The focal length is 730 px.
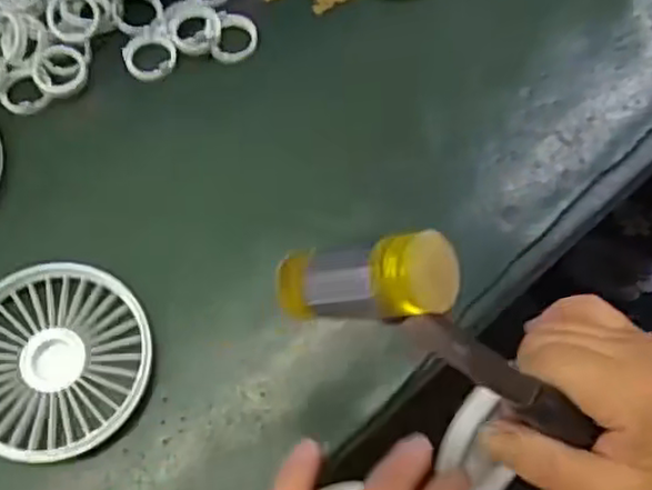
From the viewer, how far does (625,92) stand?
1.282 ft

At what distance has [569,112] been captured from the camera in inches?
15.43

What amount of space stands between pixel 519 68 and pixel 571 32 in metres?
0.037

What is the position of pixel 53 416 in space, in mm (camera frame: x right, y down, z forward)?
(-119, 75, 318)

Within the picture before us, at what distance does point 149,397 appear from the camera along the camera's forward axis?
1.081 feet

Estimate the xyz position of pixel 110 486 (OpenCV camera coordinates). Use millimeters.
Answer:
(-94, 105, 315)

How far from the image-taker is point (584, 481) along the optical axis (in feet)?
0.929

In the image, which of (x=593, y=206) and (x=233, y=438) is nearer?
(x=233, y=438)

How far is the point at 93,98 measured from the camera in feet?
1.272

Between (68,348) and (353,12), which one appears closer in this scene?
(68,348)

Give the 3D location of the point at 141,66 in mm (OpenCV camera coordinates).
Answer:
(-97, -94, 385)

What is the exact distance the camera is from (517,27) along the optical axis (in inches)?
16.08

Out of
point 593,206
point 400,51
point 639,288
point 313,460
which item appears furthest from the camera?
point 639,288

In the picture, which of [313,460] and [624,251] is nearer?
[313,460]

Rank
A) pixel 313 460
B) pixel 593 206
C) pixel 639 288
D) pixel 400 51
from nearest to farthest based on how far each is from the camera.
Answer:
pixel 313 460
pixel 593 206
pixel 400 51
pixel 639 288

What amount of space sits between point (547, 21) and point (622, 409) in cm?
22.9

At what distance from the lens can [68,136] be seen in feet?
1.252

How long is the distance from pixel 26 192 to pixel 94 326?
8.7 cm

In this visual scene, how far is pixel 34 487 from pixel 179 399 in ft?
0.229

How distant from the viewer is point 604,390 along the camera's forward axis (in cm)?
28.2

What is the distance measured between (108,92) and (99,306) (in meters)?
0.122

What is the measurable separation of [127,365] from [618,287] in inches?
14.75

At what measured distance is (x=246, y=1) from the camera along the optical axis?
406 millimetres
